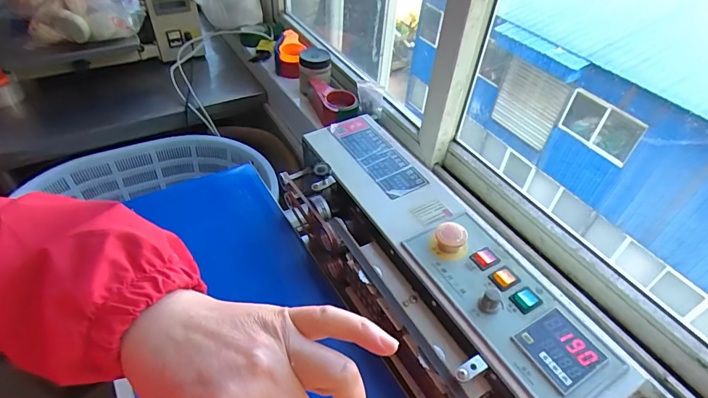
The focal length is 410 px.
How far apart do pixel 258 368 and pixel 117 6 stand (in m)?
1.227

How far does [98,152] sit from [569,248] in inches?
48.06

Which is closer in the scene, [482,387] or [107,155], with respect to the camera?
[482,387]

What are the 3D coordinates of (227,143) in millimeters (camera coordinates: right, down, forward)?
(-379, -166, 1236)

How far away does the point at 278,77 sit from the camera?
124.3cm

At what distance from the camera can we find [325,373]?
206mm

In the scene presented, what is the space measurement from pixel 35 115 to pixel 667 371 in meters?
1.560

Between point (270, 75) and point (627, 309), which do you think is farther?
point (270, 75)

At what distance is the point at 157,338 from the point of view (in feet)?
0.738

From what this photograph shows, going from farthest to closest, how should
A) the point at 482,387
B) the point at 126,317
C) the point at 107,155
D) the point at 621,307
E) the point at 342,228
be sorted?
the point at 107,155 > the point at 621,307 > the point at 342,228 > the point at 482,387 > the point at 126,317

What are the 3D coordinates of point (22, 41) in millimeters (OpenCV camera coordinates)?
(-854, -405, 1064)

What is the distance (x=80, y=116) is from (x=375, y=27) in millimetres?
1284

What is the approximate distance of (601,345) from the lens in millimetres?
442

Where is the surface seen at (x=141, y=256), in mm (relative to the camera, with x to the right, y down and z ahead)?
(-132, 35, 257)

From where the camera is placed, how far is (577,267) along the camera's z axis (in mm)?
692

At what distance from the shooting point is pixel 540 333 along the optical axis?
447 millimetres

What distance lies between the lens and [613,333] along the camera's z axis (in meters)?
0.638

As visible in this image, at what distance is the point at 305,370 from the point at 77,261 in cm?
15.2

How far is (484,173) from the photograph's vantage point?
844 mm

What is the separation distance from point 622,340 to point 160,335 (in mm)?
670

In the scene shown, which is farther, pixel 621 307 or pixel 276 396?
pixel 621 307

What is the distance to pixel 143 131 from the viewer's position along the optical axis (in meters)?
1.219

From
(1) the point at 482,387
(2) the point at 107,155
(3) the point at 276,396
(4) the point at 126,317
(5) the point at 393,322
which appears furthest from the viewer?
(2) the point at 107,155
